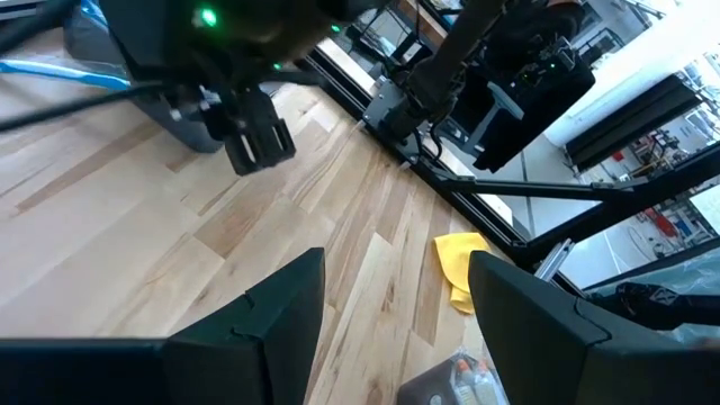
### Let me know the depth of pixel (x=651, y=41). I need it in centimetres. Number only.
430.3

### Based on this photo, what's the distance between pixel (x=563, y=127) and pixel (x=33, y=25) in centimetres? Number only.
576.5

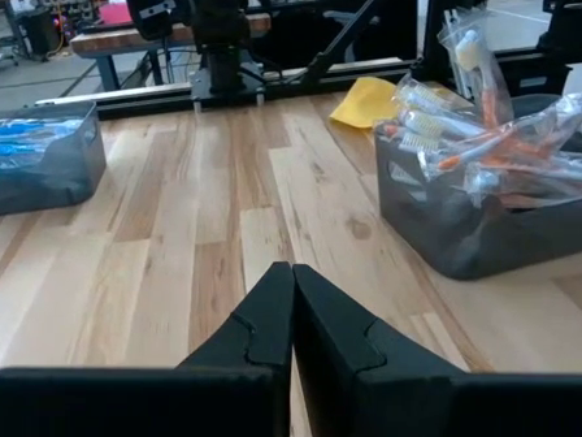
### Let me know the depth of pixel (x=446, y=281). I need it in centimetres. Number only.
33.9

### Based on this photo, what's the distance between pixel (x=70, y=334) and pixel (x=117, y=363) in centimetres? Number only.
5.3

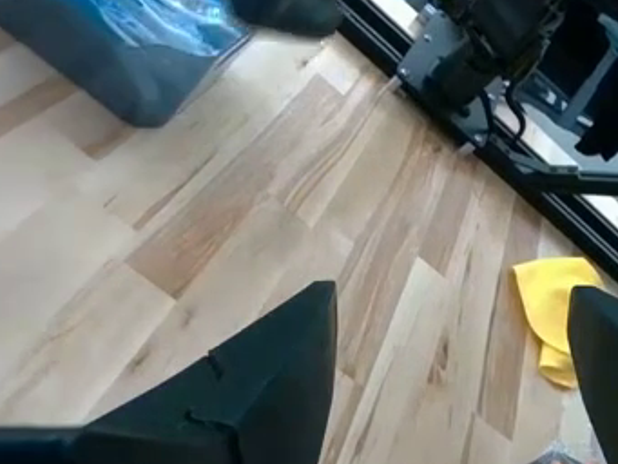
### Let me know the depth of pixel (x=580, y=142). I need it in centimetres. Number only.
205.3

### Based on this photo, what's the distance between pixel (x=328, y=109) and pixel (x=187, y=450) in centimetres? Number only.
51.4

